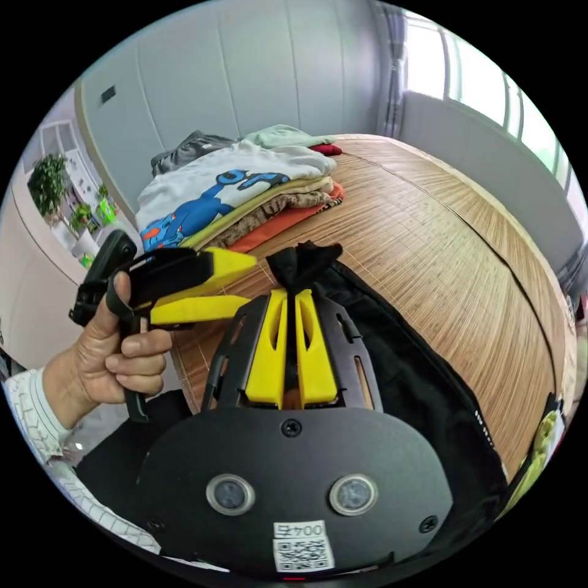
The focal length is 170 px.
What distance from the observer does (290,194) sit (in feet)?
0.905

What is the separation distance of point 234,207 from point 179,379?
0.836 feet

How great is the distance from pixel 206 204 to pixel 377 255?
0.971ft

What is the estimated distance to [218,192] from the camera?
22.5 cm

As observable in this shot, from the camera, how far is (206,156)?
31.3 centimetres

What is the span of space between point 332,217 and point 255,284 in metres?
0.220

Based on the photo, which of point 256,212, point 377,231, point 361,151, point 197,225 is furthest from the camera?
point 361,151

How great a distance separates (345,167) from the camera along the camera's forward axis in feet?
1.577

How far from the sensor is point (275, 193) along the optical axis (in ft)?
0.817

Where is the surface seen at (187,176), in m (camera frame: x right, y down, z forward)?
(-0.226, -0.254, 0.257)

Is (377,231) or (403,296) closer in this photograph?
(403,296)

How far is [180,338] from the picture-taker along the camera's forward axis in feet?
0.713

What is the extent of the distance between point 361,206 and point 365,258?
0.567 ft

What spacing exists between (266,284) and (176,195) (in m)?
0.236

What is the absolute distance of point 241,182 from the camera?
231mm

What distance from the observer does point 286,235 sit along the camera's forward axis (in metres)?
0.312

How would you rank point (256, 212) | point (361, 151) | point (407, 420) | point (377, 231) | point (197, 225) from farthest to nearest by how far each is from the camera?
point (361, 151) > point (377, 231) > point (256, 212) > point (197, 225) > point (407, 420)

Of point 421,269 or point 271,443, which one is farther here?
point 421,269

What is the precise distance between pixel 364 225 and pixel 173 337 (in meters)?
0.404

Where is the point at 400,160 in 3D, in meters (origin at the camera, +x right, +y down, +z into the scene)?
(0.493, -0.648, 0.554)

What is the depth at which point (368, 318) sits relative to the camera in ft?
0.722

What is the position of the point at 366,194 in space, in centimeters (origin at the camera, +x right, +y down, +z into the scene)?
(18.8, -27.7, 38.3)
